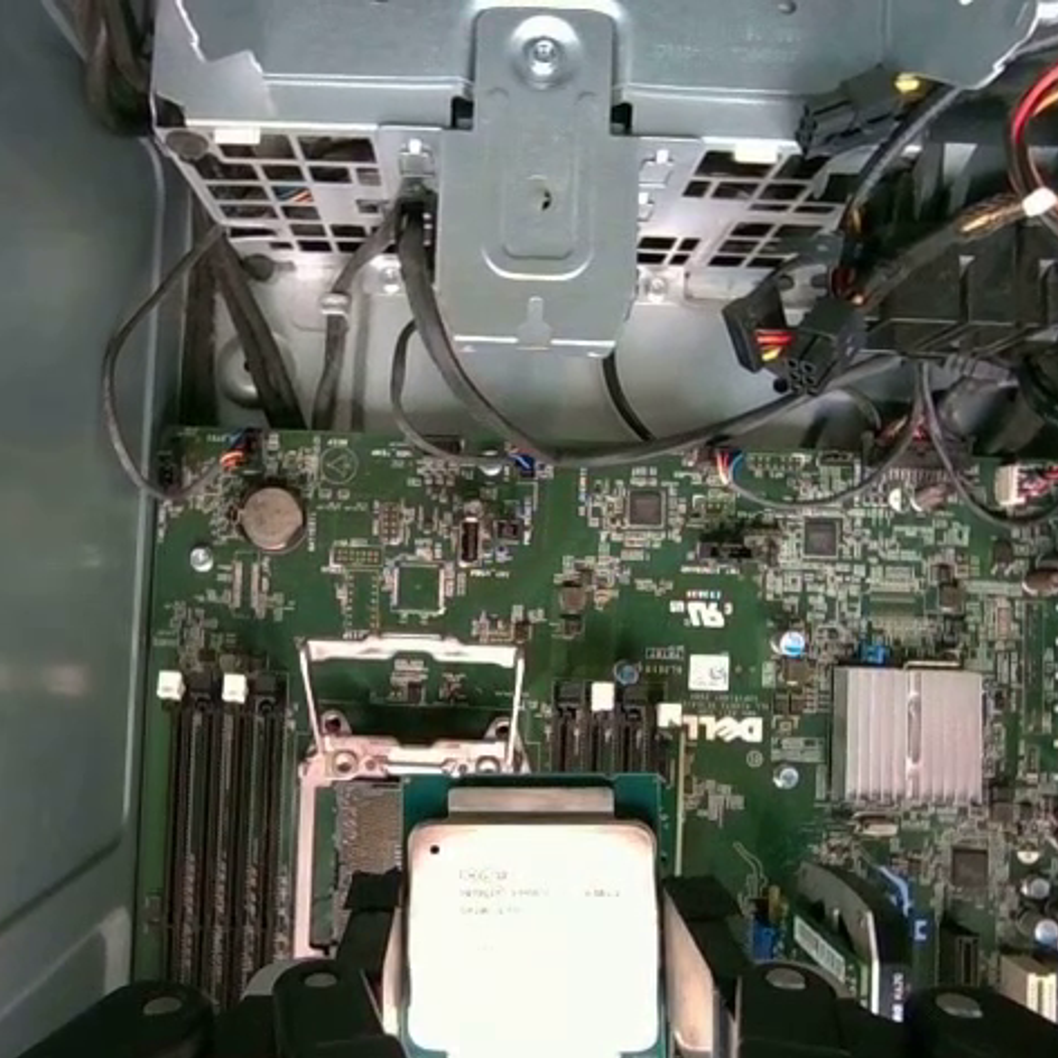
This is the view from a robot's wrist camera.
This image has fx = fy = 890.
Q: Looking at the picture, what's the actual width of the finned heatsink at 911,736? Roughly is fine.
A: 2 inches
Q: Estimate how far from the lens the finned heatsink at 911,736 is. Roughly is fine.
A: 11 inches
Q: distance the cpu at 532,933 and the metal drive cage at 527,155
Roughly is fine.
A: 7 inches
